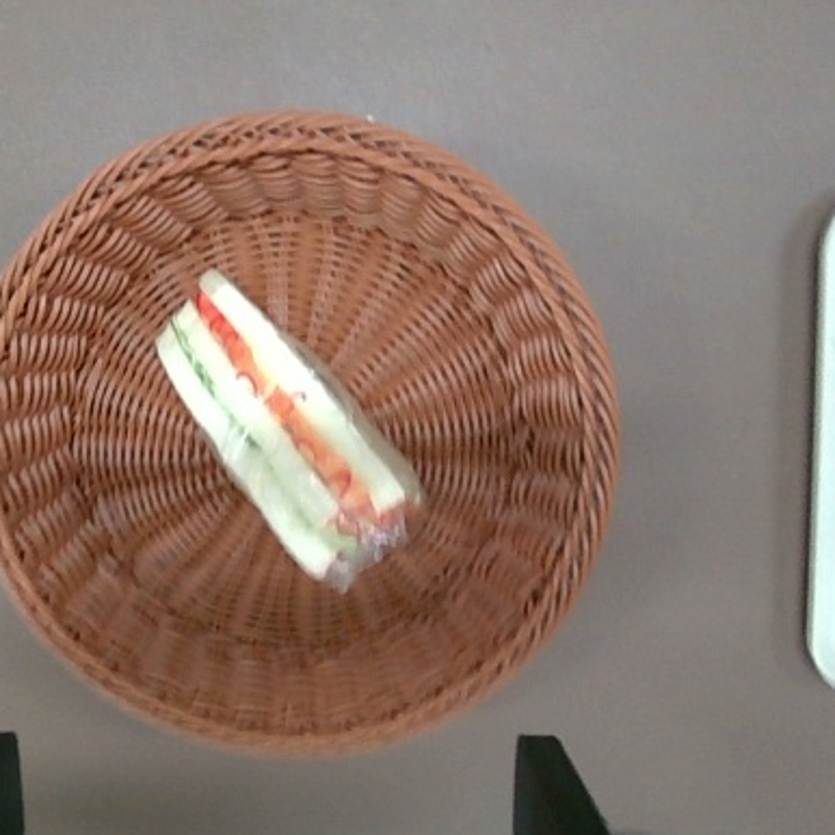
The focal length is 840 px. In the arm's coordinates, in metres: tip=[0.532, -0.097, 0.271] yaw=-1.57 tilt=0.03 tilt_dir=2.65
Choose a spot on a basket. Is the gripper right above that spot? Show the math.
Basket: pixel (370, 241)
Going straight down, the gripper lands at: (307, 544)
Offset right in the image ≈ 0.027 m
Offset up in the image ≈ 0.117 m
Image right, in the arm's axes = (cos(yaw), sin(yaw)) = (cos(-1.57), sin(-1.57)) = (0.001, -1.000)
Image up, in the arm's axes = (-sin(yaw), cos(yaw)) = (1.000, 0.001)
Move = offset right * image right + offset up * image up = 0.027 * (0.001, -1.000) + 0.117 * (1.000, 0.001) = (0.117, -0.027) m
Target = tip + move = (0.532, -0.097) + (0.117, -0.027) = (0.649, -0.124) m
Length of the move = sqrt(0.117^2 + (-0.027)^2) = 0.120 m
Lined up (within 0.02 m)? 0.120 >= 0.02, so no
